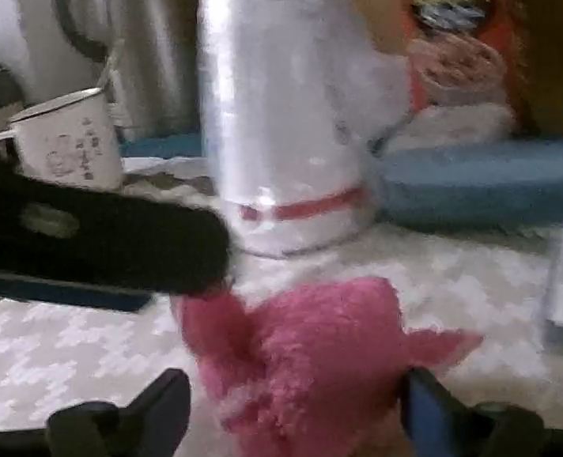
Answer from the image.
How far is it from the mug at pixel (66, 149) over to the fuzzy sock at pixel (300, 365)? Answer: 37.2 cm
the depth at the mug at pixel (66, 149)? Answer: 44.5 cm
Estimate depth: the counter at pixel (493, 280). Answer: 24.0 cm
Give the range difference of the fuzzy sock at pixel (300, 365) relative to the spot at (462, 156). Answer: -16.4 cm
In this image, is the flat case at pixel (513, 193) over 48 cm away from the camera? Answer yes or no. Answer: no
